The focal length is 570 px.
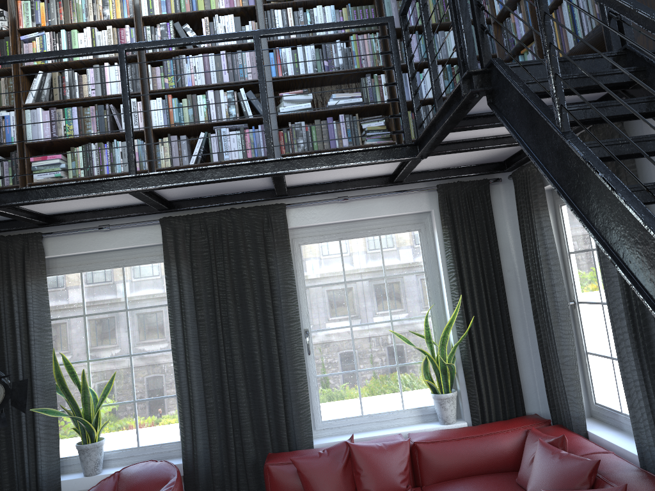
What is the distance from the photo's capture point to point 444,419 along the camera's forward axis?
13.7ft

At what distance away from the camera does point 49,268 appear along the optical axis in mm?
4348

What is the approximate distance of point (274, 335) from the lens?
4086 mm

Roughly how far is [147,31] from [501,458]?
3.90 metres

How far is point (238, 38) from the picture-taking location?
3531 millimetres

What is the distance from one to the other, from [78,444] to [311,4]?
3.68 meters

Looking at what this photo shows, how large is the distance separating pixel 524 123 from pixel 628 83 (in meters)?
0.60

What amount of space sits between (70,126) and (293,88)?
5.45ft

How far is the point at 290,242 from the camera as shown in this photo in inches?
168

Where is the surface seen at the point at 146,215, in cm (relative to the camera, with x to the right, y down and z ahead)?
(-137, -6, 429)

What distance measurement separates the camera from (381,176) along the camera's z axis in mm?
4321

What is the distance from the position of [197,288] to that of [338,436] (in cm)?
152

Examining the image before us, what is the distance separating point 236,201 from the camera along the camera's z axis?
167 inches

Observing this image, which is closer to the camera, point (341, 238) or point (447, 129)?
point (447, 129)

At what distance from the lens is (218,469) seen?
13.1ft

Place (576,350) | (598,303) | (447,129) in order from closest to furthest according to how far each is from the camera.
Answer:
(447,129) → (598,303) → (576,350)

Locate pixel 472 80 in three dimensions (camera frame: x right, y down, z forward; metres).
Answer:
(0.60, -0.59, 2.36)

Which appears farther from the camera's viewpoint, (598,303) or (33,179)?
(33,179)

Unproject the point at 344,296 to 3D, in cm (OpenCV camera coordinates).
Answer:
(13, 58, 443)

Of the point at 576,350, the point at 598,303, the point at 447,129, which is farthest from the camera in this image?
the point at 576,350

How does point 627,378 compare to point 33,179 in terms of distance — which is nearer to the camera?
point 627,378

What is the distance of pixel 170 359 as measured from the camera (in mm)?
4316

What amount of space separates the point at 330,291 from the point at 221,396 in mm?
1112
